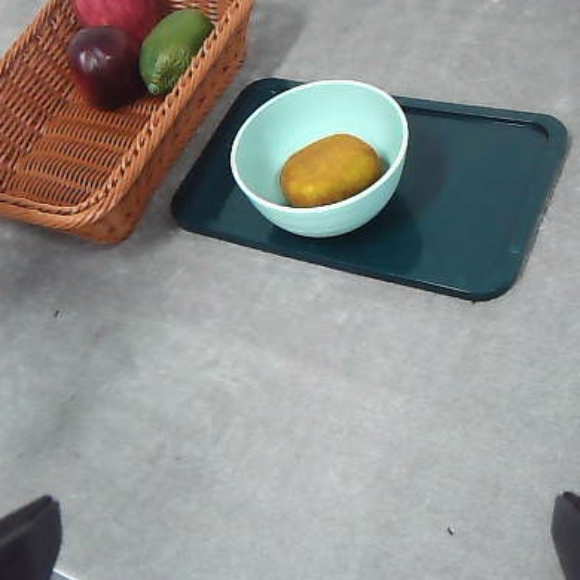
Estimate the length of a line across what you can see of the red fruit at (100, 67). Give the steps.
True size ≈ 5.2 cm
Edges: (72, 71), (137, 64)
Apparent size = √((137 - 72)² + (71 - 64)²) = 65 px
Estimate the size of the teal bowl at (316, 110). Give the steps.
True size ≈ 11.7 cm
Edges: (263, 215), (384, 94)
Apparent size = √((384 - 263)² + (215 - 94)²) = 171 px
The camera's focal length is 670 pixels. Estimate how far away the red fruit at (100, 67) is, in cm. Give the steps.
Distance = focal length × true size / apparent size = 670 × 5.2 / 65 = 53.6 cm
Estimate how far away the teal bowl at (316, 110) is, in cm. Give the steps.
Distance = focal length × true size / apparent size = 670 × 11.7 / 171 = 45.8 cm
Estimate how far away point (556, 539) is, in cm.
12.2
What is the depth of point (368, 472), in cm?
38.8
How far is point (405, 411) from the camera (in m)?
0.403
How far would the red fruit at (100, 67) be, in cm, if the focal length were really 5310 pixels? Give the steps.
Distance = focal length × true size / apparent size = 5310 × 5.2 / 65 = 424.8 cm
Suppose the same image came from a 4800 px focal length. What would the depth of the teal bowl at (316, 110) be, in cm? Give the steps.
Distance = focal length × true size / apparent size = 4800 × 11.7 / 171 = 328.4 cm
